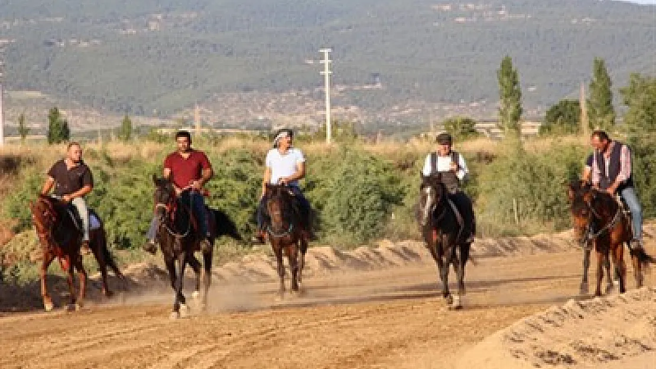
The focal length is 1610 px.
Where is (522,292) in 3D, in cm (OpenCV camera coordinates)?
(300, 166, 2483)

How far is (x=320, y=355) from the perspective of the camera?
16391 mm

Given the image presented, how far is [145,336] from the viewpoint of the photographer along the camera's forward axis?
18.6 meters

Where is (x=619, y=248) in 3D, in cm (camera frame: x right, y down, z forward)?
(407, 90, 2252)

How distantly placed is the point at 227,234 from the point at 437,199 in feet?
12.6

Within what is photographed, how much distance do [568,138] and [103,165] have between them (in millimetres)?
21076

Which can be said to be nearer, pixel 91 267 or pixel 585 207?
pixel 585 207

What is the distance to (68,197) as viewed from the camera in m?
24.3

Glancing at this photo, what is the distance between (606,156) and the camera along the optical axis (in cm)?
2272

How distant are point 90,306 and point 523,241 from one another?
17.7m

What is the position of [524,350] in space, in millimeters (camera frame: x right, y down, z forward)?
(1828, 1550, 15008)

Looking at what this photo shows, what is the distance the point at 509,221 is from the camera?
49531mm

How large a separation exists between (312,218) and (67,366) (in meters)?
9.84

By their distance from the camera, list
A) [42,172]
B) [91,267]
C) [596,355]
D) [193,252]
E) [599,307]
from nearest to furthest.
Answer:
[596,355]
[599,307]
[193,252]
[91,267]
[42,172]

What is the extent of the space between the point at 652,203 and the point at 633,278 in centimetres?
2846

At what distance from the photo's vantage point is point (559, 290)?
25016 mm

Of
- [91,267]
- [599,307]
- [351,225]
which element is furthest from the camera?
[351,225]

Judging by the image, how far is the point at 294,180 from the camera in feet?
80.9

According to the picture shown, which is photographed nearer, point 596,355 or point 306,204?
point 596,355

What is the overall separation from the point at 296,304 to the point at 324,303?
473mm

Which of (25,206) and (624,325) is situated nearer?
(624,325)

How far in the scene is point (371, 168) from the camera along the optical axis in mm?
55094

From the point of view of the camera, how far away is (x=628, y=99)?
216ft
